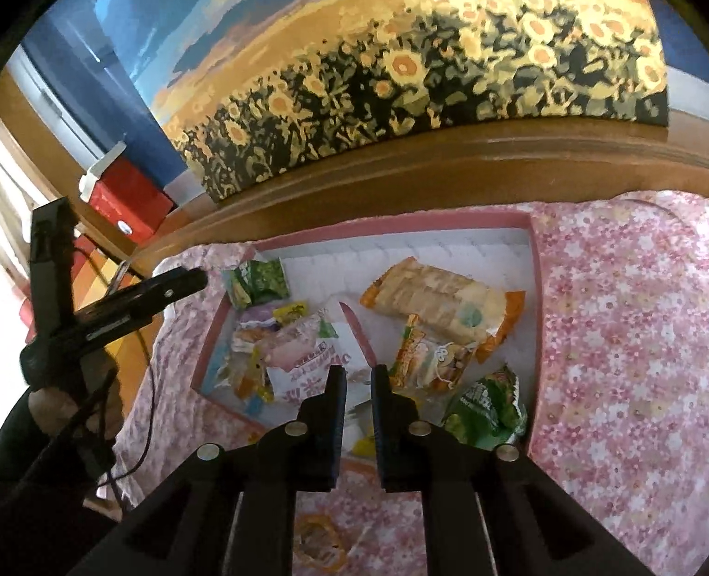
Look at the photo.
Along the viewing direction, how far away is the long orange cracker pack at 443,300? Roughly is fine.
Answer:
17 cm.
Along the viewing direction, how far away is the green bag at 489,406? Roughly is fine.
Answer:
11 cm.
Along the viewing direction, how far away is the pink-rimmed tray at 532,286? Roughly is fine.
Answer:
16 cm.
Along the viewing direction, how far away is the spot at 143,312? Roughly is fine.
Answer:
15 cm.
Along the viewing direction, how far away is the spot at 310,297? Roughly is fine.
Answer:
26 cm.
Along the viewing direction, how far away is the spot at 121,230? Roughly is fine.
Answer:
50 cm.
